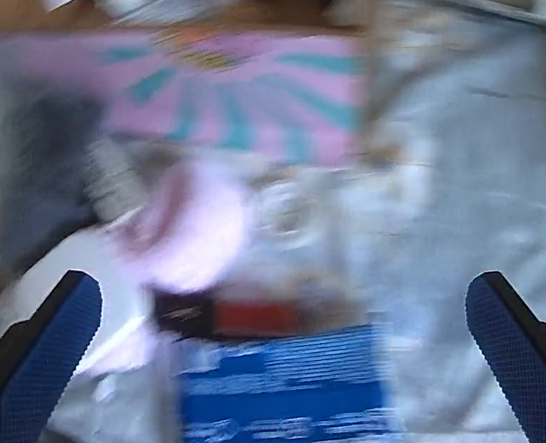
depth excess of pixel (264, 122) over pixel (364, 74) ... 4cm
measured depth of pixel (303, 256) ... 25cm
distance camera to pixel (68, 29) ... 22cm
pixel (128, 53) range from camera ... 22cm
distance from camera to pixel (454, 315) ... 23cm
Euclidean pixel (364, 74)–pixel (57, 137) ... 18cm
straight-line distance pixel (128, 53) to pixel (303, 256) ... 15cm
